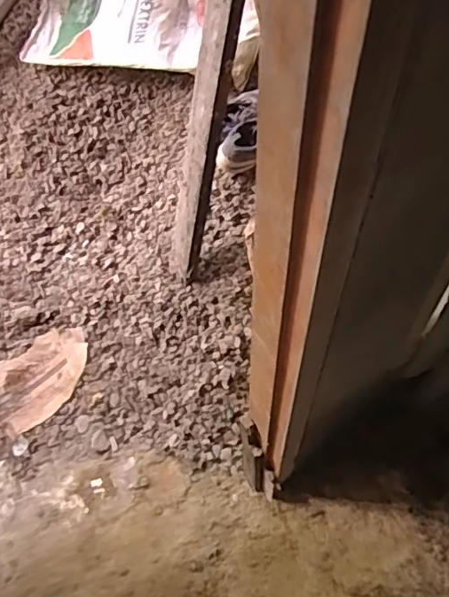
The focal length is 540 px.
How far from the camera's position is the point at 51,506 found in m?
1.475

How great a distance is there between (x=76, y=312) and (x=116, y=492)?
19.49 inches

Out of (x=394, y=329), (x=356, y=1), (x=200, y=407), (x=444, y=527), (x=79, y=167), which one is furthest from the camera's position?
(x=79, y=167)

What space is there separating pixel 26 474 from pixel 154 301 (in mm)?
562

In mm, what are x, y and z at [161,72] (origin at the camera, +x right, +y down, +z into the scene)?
(-186, -676, 1498)

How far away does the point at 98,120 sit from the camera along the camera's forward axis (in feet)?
5.303

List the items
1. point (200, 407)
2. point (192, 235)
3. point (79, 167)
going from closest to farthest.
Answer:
point (192, 235) → point (200, 407) → point (79, 167)

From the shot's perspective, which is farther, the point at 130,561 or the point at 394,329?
the point at 130,561

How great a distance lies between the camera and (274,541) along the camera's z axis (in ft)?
4.257

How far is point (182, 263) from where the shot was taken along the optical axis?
1.427 m

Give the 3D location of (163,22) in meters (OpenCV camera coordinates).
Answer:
(-0.173, -0.789, 1.414)

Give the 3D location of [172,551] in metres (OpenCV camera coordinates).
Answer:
(-0.125, 0.564, 1.379)

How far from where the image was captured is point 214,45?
1.016m

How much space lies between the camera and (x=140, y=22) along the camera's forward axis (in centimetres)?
140.9

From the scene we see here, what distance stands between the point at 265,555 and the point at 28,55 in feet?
4.988

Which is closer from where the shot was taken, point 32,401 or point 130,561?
point 130,561

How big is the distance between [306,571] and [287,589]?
58 mm

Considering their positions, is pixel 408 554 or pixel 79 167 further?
pixel 79 167

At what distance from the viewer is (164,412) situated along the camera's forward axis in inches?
58.92

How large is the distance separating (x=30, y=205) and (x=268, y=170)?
4.641 ft

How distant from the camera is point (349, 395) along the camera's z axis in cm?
100.7

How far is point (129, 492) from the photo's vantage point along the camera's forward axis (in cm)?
147.7

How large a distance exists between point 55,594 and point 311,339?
3.435 feet
